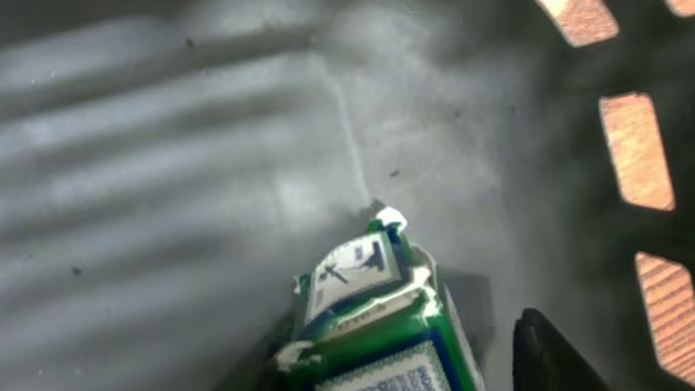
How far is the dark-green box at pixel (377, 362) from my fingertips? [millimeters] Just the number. 21
